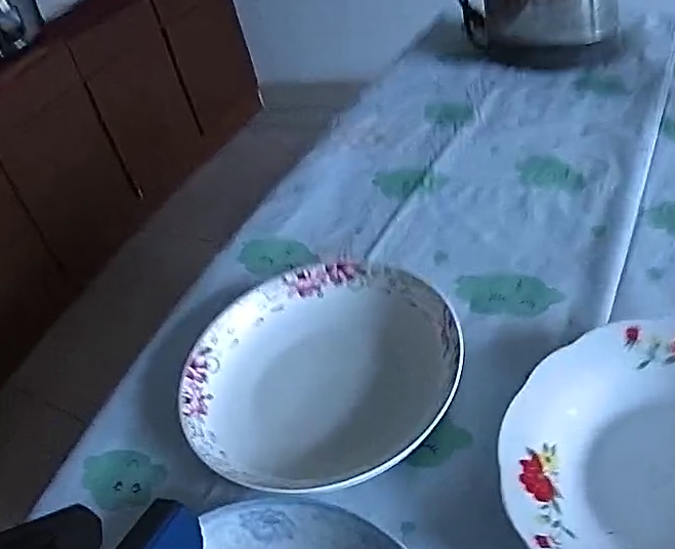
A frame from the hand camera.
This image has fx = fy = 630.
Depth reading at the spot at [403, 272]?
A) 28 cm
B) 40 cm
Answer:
B
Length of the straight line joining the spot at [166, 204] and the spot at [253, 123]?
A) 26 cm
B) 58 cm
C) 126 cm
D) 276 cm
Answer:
B
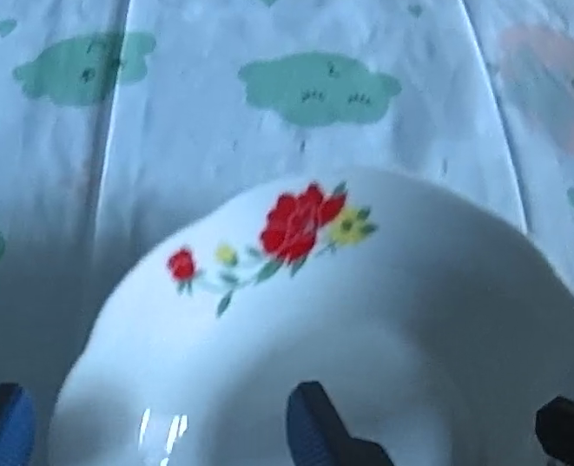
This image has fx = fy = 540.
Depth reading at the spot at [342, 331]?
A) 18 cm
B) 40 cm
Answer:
A
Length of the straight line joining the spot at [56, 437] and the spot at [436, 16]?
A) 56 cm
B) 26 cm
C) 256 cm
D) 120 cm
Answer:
B
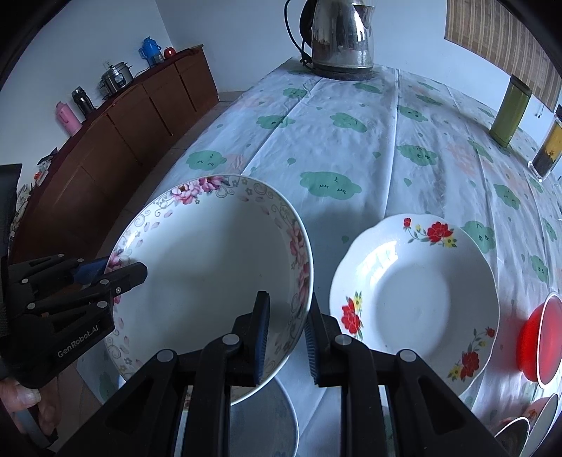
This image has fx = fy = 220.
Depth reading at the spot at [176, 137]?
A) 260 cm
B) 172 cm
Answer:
B
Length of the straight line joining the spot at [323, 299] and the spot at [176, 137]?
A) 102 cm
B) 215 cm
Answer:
B
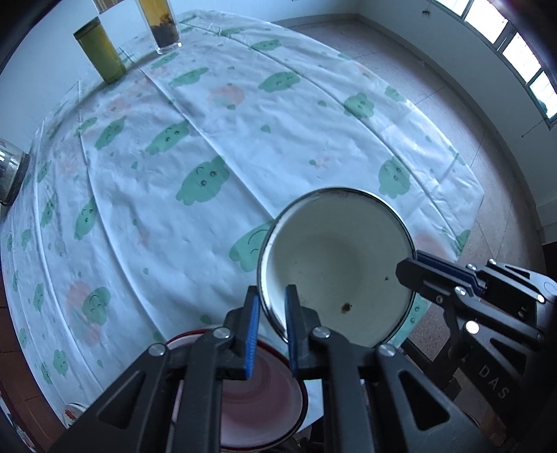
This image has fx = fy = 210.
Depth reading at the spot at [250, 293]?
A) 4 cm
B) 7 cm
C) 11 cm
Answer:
C
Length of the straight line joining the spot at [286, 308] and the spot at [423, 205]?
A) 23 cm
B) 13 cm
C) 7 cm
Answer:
A
